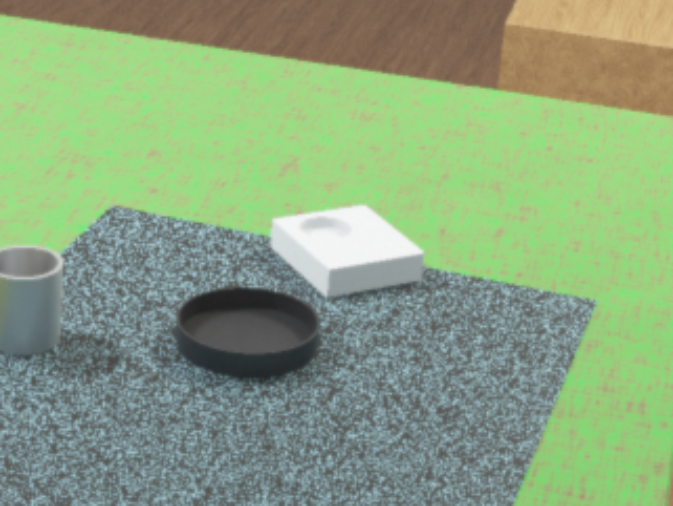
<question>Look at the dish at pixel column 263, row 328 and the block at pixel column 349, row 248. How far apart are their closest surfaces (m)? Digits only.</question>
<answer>0.041</answer>
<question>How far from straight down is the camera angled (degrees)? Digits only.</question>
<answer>65</answer>
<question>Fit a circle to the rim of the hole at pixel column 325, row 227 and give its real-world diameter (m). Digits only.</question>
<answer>0.036</answer>
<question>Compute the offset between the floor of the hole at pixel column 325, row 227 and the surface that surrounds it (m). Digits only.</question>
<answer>0.008</answer>
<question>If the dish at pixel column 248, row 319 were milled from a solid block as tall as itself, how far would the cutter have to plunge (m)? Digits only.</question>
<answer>0.013</answer>
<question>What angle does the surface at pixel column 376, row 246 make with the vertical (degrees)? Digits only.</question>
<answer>90</answer>
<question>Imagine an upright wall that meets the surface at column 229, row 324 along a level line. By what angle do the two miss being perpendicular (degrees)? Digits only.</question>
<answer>0</answer>
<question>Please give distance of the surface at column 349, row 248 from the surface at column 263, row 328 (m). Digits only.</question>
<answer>0.106</answer>
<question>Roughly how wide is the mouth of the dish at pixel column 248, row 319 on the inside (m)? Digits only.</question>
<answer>0.085</answer>
